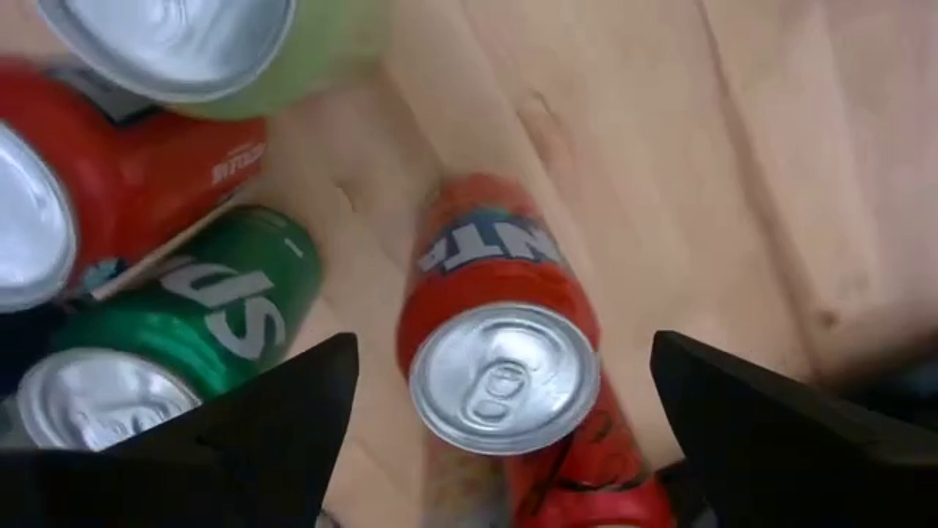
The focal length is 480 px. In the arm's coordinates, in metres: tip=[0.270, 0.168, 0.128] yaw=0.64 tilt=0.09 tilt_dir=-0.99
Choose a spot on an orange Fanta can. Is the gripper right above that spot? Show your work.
Orange Fanta can: pixel (503, 352)
Spot straight below the gripper: (507, 321)
Offset right in the image ~ -0.001 m
Offset up in the image ~ -0.009 m
Image right, in the arm's axes = (cos(yaw), sin(yaw)) = (cos(0.64), sin(0.64)) = (0.802, 0.597)
Image up, in the arm's axes = (-sin(yaw), cos(yaw)) = (-0.597, 0.802)
Move = offset right * image right + offset up * image up = -0.001 * (0.802, 0.597) + (-0.009) * (-0.597, 0.802) = (0.005, -0.008) m
Target = tip + move = (0.270, 0.168) + (0.005, -0.008) = (0.275, 0.160) m
Distance to move = sqrt(0.005**2 + (-0.008)**2) = 0.009 m
Lined up (within 0.02 m)? 0.009 < 0.02, so yes
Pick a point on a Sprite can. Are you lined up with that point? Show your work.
Sprite can: pixel (161, 330)
Spot straight below the gripper: (507, 321)
Offset right in the image ~ -0.097 m
Offset up in the image ~ -0.011 m
Image right, in the arm's axes = (cos(yaw), sin(yaw)) = (cos(0.64), sin(0.64)) = (0.802, 0.597)
Image up, in the arm's axes = (-sin(yaw), cos(yaw)) = (-0.597, 0.802)
Move = offset right * image right + offset up * image up = -0.097 * (0.802, 0.597) + (-0.011) * (-0.597, 0.802) = (-0.071, -0.067) m
Target = tip + move = (0.270, 0.168) + (-0.071, -0.067) = (0.199, 0.101) m
Distance to move = sqrt((-0.071)**2 + (-0.067)**2) = 0.098 m
Lined up (within 0.02 m)? 0.098 >= 0.02, so no
